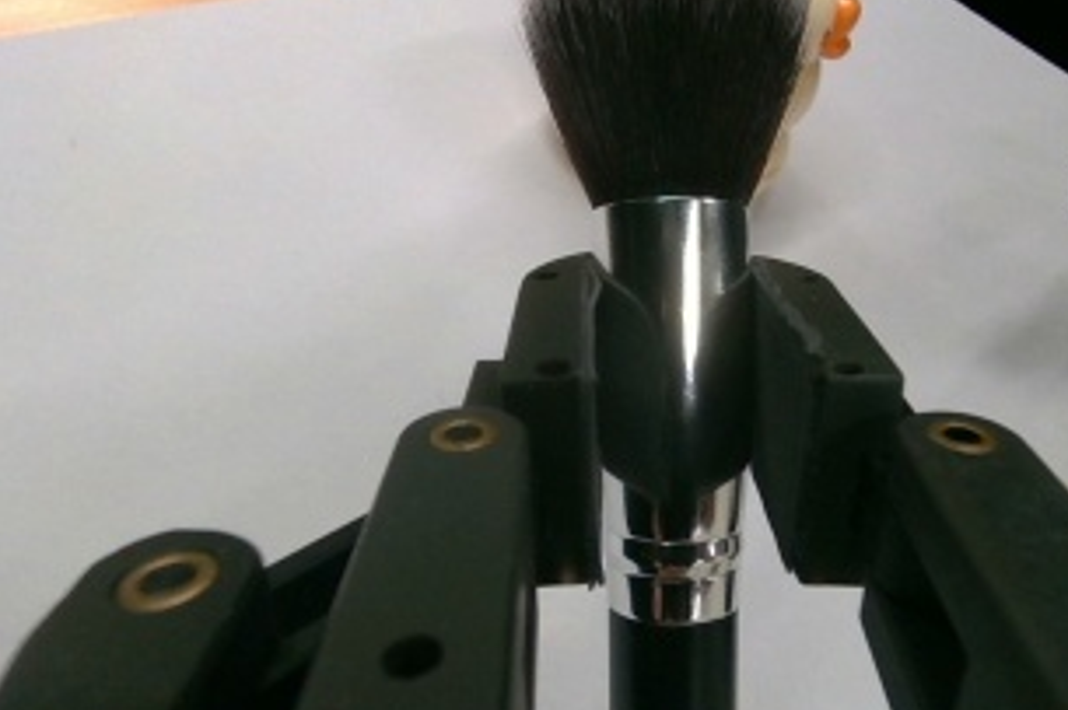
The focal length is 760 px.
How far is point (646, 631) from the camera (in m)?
0.100
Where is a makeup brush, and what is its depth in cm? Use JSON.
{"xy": [667, 54], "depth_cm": 9.6}
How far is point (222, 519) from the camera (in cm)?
20.3
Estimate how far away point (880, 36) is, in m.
0.455
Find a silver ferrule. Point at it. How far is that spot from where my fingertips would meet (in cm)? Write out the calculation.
Where the fingertips would meet: pixel (660, 362), depth ~ 10.8 cm
Silver ferrule: pixel (674, 236), depth ~ 10.2 cm
Ahead = object depth - fingertip depth = 10.2 - 10.8 = -0.6 cm
Right of the fingertips ~ 0.2 cm
Down from the fingertips ~ -1.7 cm
Straight-line distance = sqrt(ahead**2 + right**2 + down**2) = sqrt((-0.6)**2 + 0.2**2 + (-1.7)**2) = 1.8 cm
